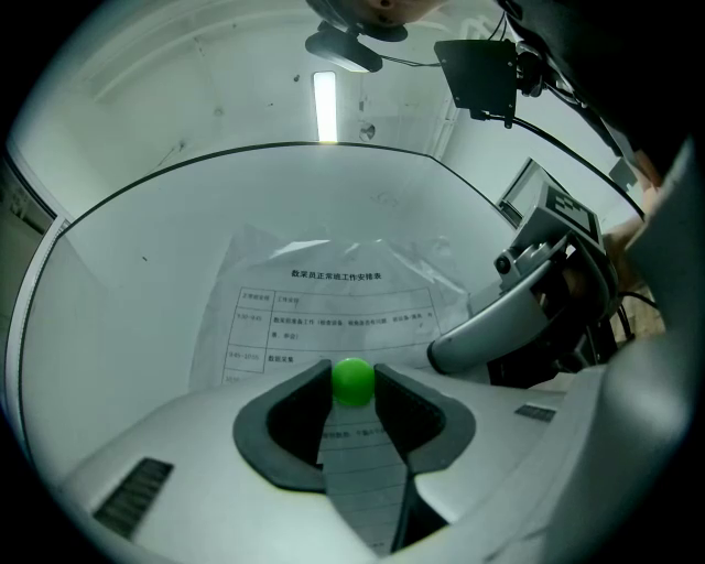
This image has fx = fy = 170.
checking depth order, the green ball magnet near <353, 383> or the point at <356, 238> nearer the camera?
Going with the green ball magnet near <353, 383>.
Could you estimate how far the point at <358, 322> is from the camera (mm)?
About 123 millimetres.
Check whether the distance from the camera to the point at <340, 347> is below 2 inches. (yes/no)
No.
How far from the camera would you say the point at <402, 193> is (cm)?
Looks like 25.6 centimetres.
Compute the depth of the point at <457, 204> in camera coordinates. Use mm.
Around 299 millimetres.
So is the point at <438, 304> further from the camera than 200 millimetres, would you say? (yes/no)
No.
